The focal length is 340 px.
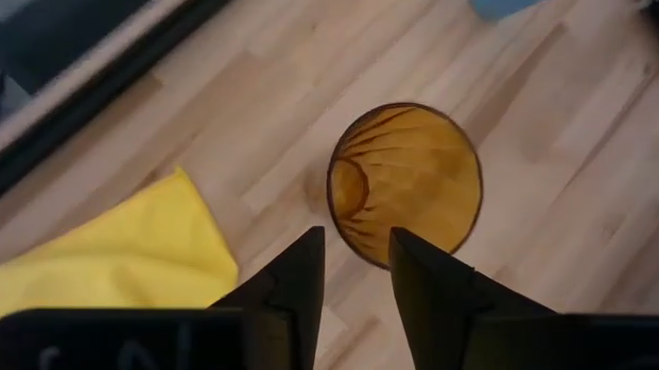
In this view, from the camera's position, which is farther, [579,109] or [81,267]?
[579,109]

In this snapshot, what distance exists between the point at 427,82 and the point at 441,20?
7.0cm

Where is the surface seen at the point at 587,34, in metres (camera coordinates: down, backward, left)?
(-0.182, -0.411, -0.312)

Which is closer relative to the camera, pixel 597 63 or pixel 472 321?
pixel 472 321

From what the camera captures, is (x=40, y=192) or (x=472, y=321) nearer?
(x=472, y=321)

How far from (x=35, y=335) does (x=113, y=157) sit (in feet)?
0.99

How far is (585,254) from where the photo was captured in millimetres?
404

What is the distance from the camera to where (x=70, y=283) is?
26.1 cm

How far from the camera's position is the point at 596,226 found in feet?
1.34

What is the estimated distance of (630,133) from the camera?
42.4cm

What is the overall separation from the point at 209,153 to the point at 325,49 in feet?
0.49

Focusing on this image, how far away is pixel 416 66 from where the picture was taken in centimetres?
35.8

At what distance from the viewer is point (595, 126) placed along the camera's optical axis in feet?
1.35

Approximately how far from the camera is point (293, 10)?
1.080 ft

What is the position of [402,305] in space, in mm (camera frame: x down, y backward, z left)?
(35, -98, -21)

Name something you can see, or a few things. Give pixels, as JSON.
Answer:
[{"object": "tumbler", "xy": [405, 183]}]

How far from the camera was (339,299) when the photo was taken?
33.5 centimetres

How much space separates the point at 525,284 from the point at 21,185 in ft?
1.63
